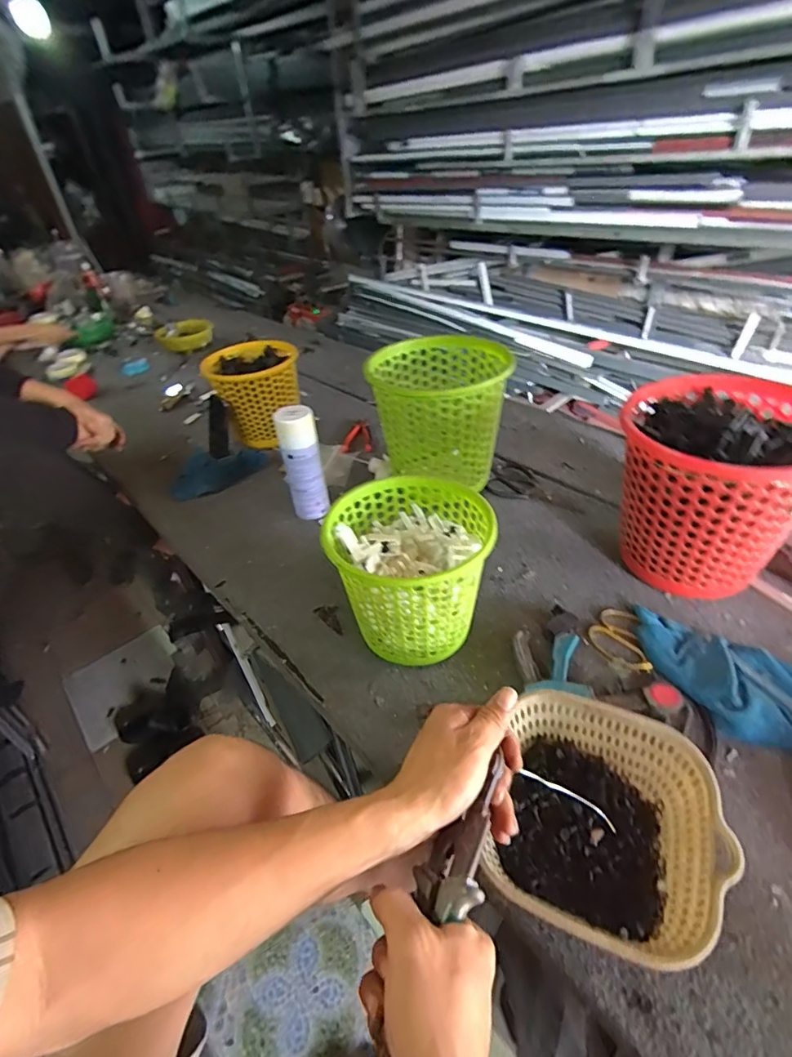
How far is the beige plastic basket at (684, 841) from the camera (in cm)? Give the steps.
Edge pixels: (484, 848), (720, 936)
Actual size ≈ 23.1 cm
Size in the image = √((720 - 484)² + (936 - 848)²) = 252 px
Focal length ≈ 490 px
Depth = focal length · actual size / size in the image = 490 · 23.1 / 252 = 44.9 cm
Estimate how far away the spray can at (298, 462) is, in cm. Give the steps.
Edge pixels: (291, 405), (314, 521)
Actual size ≈ 20.8 cm
Size in the image = √((314 - 291)² + (521 - 405)²) = 118 px
Depth = focal length · actual size / size in the image = 490 · 20.8 / 118 = 86.4 cm
